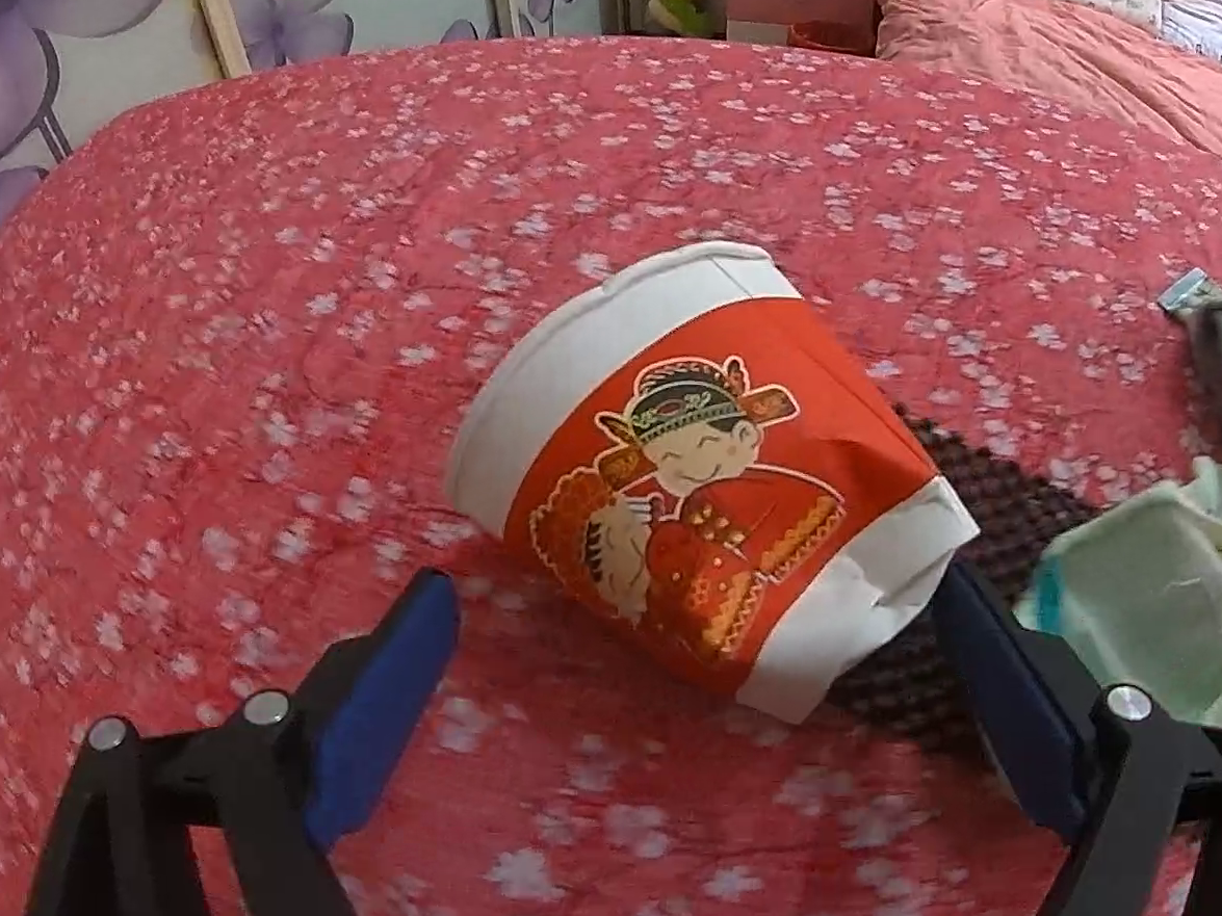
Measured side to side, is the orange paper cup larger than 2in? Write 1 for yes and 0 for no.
1
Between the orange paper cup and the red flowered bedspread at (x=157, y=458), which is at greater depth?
Farther: the red flowered bedspread
